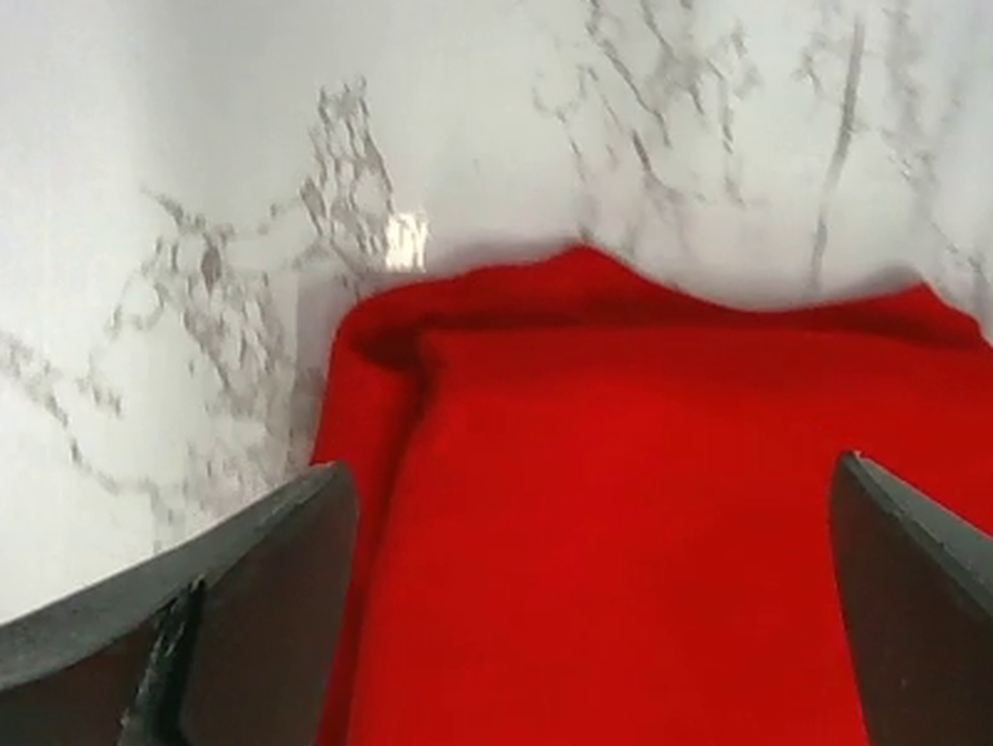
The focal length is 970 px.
camera range to the red cloth at column 593, row 675:
12 inches.
